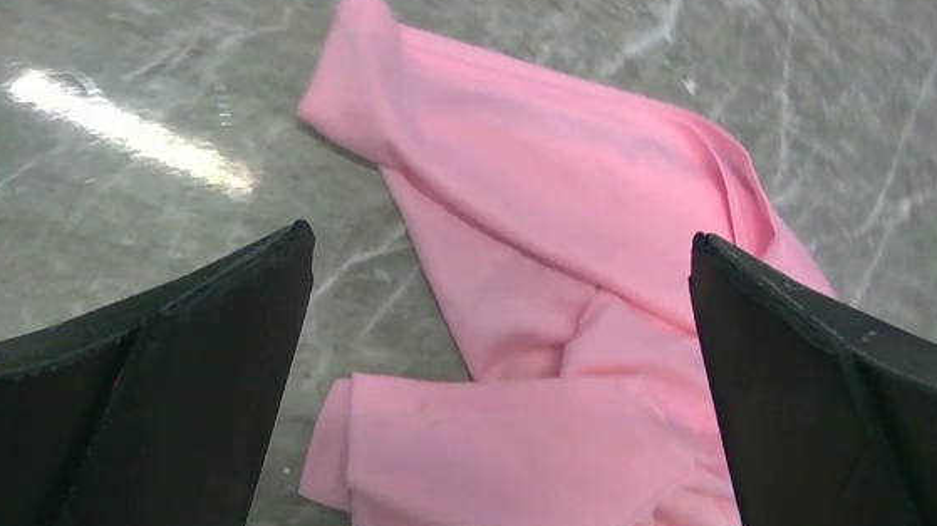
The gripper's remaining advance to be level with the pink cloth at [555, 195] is 0.152 meters.
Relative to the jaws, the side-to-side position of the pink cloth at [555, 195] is 0.021 meters right.
